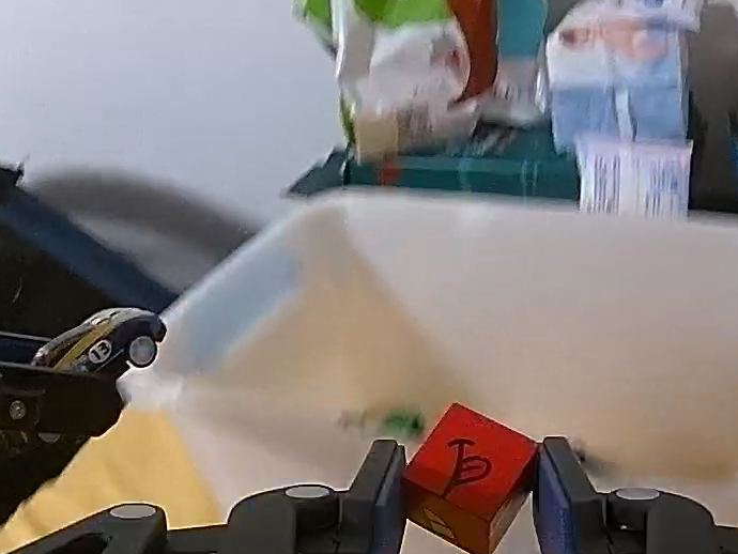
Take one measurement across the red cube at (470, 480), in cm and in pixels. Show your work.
Physical size: about 2.1 cm
Opposite edges: (416, 451), (520, 507)
Size in pixels = sqrt((520 - 416)^2 + (507 - 451)^2) = 118 px
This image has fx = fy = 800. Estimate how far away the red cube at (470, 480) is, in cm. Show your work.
Depth = focal length * physical size / size in pixels = 800 * 2.1 / 118 = 14.2 cm
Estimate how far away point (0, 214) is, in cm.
71.4
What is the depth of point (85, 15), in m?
0.92
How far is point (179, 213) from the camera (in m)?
1.05
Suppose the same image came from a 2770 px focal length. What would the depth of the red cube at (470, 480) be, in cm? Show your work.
Depth = focal length * physical size / size in pixels = 2770 * 2.1 / 118 = 49.3 cm
